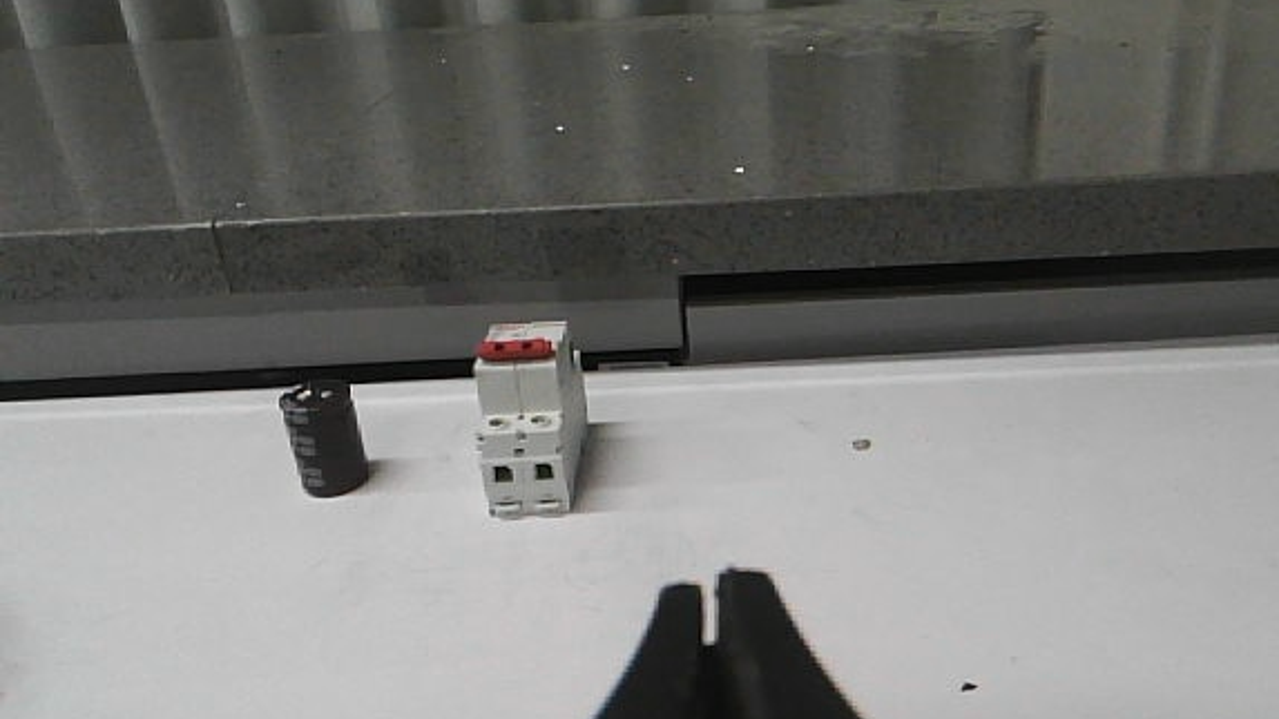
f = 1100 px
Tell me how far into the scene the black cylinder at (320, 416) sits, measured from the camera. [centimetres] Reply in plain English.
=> The distance from the camera to the black cylinder at (320, 416) is 48.0 centimetres.
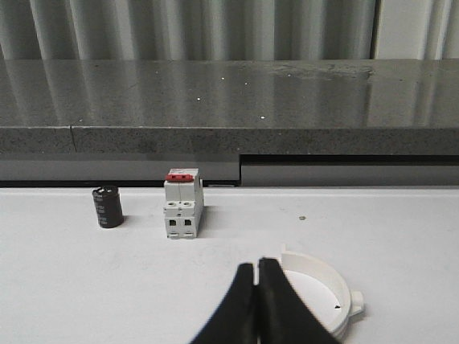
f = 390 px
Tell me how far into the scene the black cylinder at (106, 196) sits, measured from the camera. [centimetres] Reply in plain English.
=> The distance from the camera to the black cylinder at (106, 196) is 47.6 centimetres.
